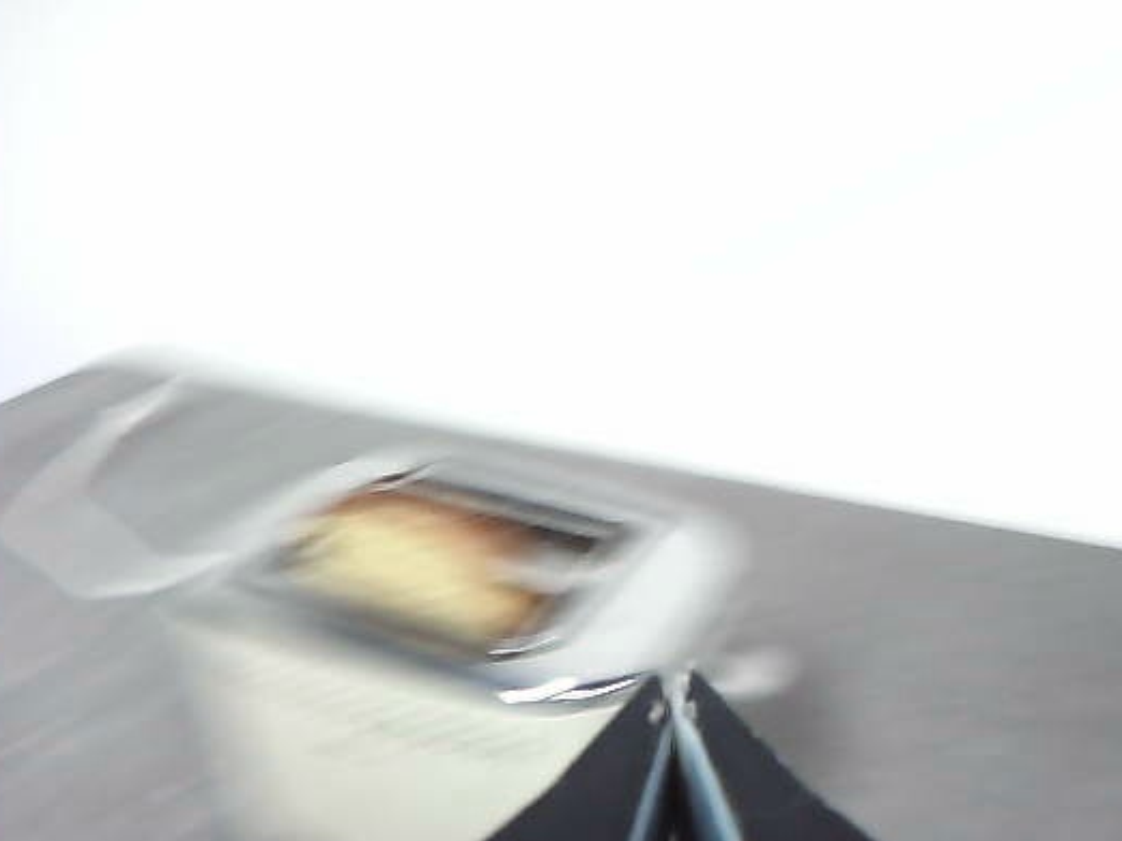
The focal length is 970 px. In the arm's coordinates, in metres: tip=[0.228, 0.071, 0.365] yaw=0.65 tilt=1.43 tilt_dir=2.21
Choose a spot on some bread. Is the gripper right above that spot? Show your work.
Bread: pixel (422, 560)
Going straight down, the gripper lands: below the picture
Gap right in the picture ≈ -0.112 m
Gap up in the picture ≈ 0.300 m
Picture right, in the arm's axes = (cos(yaw), sin(yaw)) = (cos(0.65), sin(0.65)) = (0.796, 0.605)
Picture up, in the arm's axes = (-sin(yaw), cos(yaw)) = (-0.605, 0.796)
Move = gap right · picture right + gap up · picture up = -0.112 · (0.796, 0.605) + 0.300 · (-0.605, 0.796) = (-0.271, 0.171) m
New position = tip + move = (0.228, 0.071) + (-0.271, 0.171) = (-0.043, 0.242) m
Length of the move = √((-0.271)² + 0.171²) = 0.320 m
Lined up (within 0.02 m)? 0.320 ≥ 0.02, so no
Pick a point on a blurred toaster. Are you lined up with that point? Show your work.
Blurred toaster: pixel (435, 646)
Going straight down, the gripper lands: below the picture
Gap right in the picture ≈ -0.094 m
Gap up in the picture ≈ 0.240 m
Picture right, in the arm's axes = (cos(yaw), sin(yaw)) = (cos(0.65), sin(0.65)) = (0.796, 0.605)
Picture up, in the arm's axes = (-sin(yaw), cos(yaw)) = (-0.605, 0.796)
Move = gap right · picture right + gap up · picture up = -0.094 · (0.796, 0.605) + 0.240 · (-0.605, 0.796) = (-0.220, 0.134) m
New position = tip + move = (0.228, 0.071) + (-0.220, 0.134) = (0.008, 0.205) m
Length of the move = √((-0.220)² + 0.134²) = 0.258 m
Lined up (within 0.02 m)? 0.258 ≥ 0.02, so no
